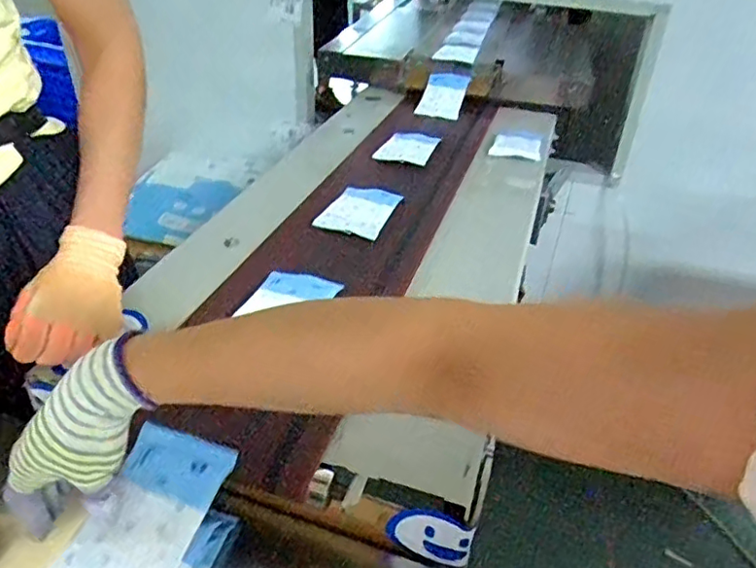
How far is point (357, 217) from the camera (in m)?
0.788
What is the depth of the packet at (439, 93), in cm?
117.2
